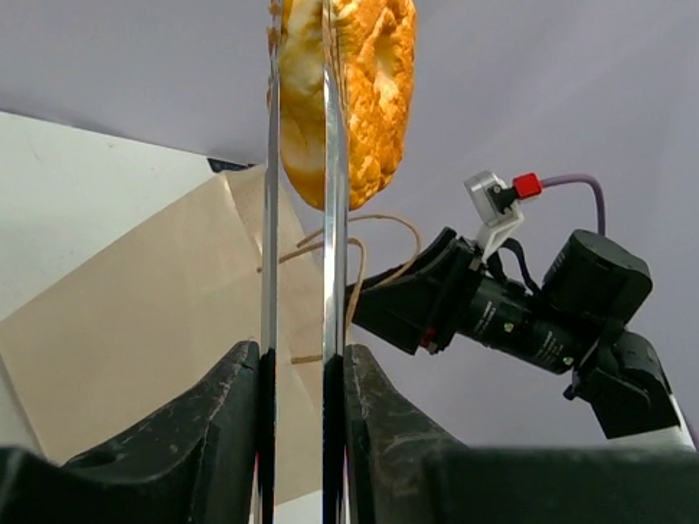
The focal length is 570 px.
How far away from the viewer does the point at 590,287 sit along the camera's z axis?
17.75 inches

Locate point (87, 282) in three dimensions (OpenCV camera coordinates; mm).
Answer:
(-236, 19, 497)

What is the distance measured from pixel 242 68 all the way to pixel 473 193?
1.815 feet

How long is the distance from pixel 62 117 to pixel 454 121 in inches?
23.93

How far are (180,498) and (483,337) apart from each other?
44.0cm

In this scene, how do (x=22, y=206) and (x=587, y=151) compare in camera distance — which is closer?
(x=22, y=206)

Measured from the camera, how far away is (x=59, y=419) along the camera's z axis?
0.524 meters

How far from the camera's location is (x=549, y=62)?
886 millimetres

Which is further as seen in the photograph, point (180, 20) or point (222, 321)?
point (180, 20)

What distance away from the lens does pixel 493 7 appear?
0.927 m

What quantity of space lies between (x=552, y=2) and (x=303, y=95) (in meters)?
0.871

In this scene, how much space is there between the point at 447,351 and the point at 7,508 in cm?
96.9

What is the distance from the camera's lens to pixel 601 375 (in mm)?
455

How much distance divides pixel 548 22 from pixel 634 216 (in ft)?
1.057

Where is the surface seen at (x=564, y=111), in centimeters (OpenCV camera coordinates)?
(32.2, -22.5, 87.5)

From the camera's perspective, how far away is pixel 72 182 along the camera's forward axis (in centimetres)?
76.0

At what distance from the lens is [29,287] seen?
0.628 metres

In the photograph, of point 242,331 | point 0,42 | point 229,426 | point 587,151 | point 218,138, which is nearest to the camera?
point 229,426

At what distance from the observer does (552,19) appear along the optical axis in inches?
34.73

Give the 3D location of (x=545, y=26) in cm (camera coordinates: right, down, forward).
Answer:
(29.7, -35.7, 88.7)

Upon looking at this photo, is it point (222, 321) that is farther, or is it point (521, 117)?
point (521, 117)

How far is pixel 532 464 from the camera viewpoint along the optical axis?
0.033 metres

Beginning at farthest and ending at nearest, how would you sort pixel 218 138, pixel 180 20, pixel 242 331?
pixel 218 138
pixel 180 20
pixel 242 331
